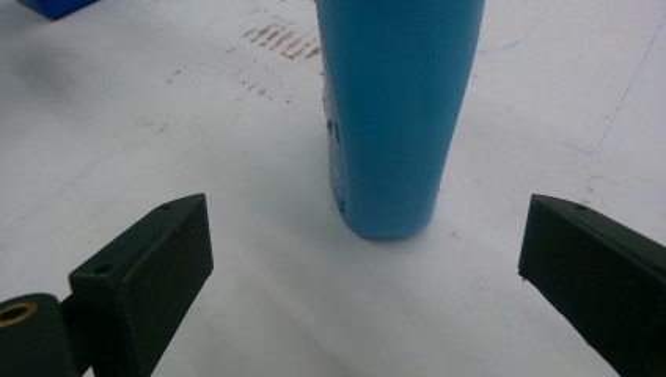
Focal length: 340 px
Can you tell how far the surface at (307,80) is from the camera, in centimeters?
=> 23.5 centimeters.
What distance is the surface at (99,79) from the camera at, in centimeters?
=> 26.1 centimeters.
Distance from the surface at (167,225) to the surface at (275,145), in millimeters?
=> 133 millimeters.
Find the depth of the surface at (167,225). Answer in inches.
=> 2.9 inches.
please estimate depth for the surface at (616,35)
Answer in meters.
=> 0.233 meters.
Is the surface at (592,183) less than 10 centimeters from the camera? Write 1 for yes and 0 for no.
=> 0
